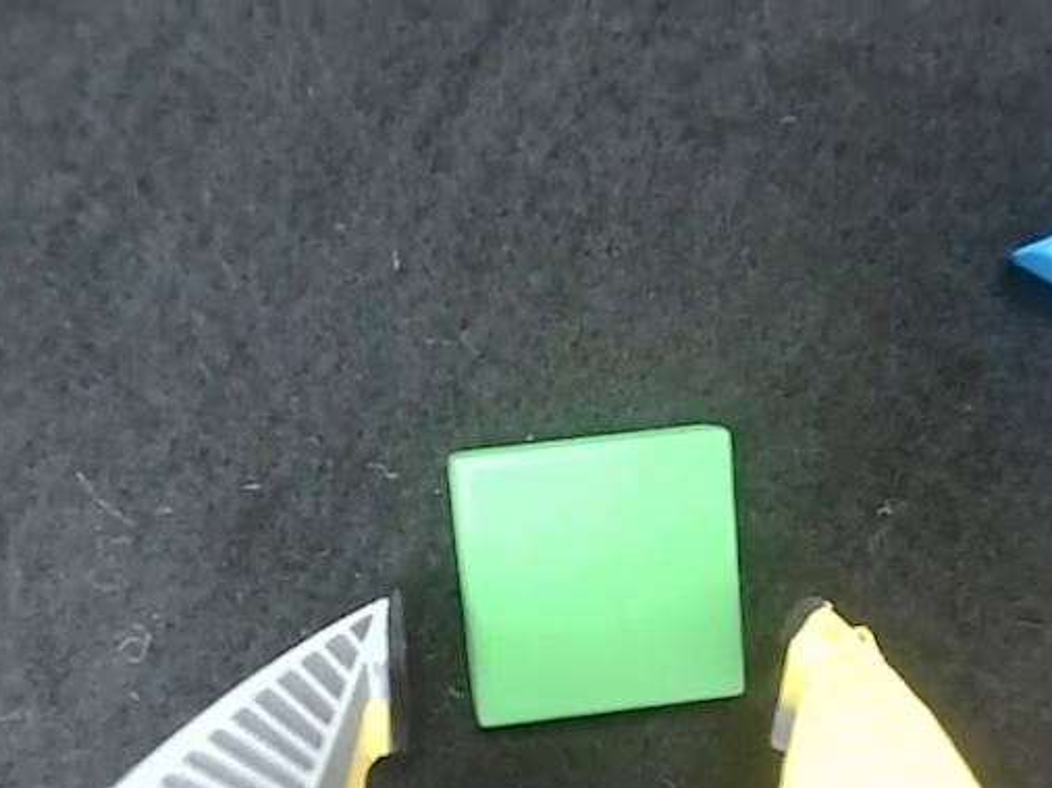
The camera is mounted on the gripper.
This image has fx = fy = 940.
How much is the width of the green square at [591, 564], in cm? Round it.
4 centimeters
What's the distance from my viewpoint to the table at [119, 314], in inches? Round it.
5 inches
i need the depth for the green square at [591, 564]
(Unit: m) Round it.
0.13 meters
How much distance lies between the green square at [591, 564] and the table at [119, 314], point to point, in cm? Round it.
7 centimeters
